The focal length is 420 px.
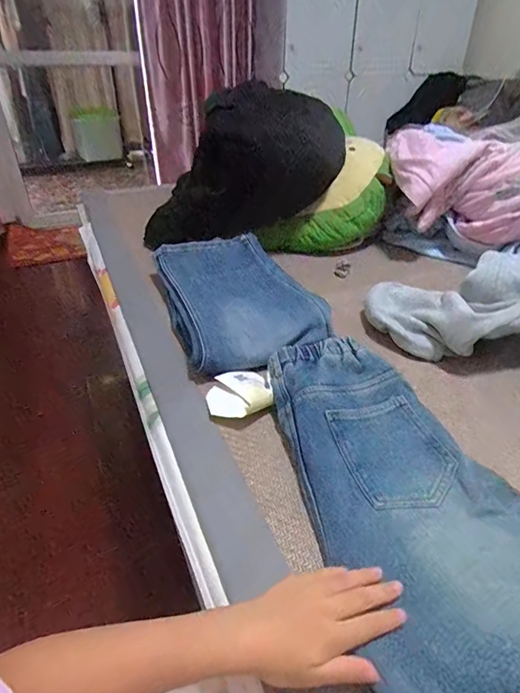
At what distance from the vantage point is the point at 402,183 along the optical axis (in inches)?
37.06

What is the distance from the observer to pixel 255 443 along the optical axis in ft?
1.689

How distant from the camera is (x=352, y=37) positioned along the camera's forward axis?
2310 millimetres

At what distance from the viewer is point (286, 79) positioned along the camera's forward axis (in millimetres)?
2355

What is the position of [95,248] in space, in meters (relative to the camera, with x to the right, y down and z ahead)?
(-0.450, -0.269, 1.158)

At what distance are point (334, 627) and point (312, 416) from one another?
21.0cm

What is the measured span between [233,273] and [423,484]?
19.50 inches

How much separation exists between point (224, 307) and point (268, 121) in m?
0.442

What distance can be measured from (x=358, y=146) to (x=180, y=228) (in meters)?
0.467

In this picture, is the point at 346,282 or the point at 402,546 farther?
the point at 346,282

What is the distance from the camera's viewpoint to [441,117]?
7.840 ft

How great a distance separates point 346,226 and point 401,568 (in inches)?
29.52

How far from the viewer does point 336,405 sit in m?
0.501

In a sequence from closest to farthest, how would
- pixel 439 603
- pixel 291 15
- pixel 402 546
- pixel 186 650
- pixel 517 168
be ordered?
pixel 186 650, pixel 439 603, pixel 402 546, pixel 517 168, pixel 291 15

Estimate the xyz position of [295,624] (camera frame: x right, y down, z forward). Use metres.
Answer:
(0.026, 0.207, 0.316)

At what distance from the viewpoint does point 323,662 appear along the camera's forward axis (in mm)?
307

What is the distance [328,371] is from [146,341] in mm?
622

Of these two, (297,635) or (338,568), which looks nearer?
(297,635)

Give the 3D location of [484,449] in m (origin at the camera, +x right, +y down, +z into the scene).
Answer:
(0.272, 0.125, 0.513)

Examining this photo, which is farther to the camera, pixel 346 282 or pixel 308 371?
pixel 346 282

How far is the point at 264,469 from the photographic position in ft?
1.579

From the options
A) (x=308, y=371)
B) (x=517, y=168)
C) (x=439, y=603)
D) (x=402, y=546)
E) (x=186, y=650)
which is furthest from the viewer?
(x=517, y=168)

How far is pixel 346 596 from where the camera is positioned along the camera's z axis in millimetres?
335
